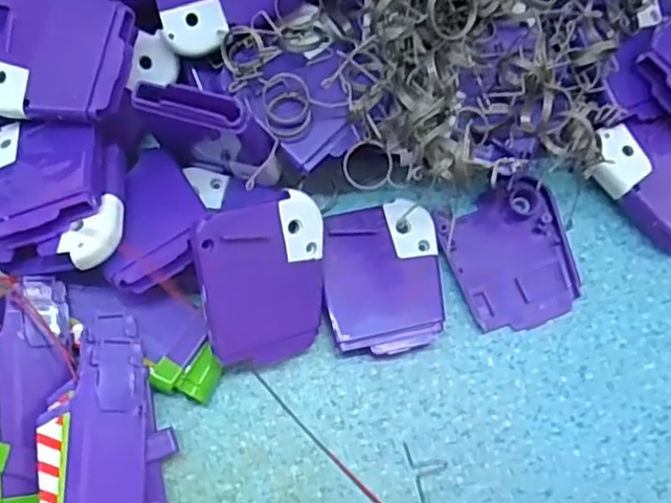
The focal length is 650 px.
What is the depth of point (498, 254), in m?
0.270
